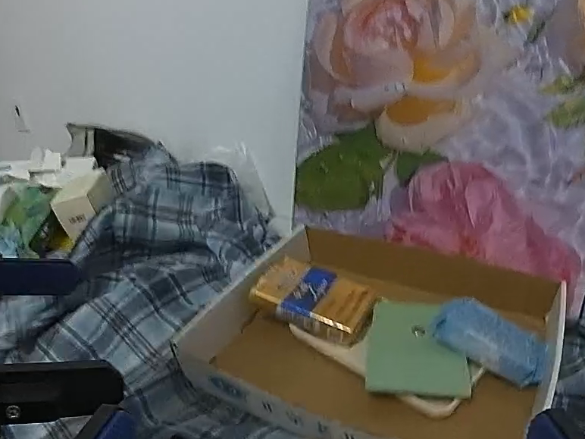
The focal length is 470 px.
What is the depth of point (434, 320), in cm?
32.1
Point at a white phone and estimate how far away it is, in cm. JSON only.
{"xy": [428, 404], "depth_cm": 28.8}
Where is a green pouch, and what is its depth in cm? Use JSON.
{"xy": [418, 356], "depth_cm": 31.0}
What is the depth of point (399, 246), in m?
0.392
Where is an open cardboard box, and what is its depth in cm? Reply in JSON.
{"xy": [352, 437], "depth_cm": 24.9}
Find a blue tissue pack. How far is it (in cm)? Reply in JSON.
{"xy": [490, 338], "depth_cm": 29.4}
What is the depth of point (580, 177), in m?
0.314
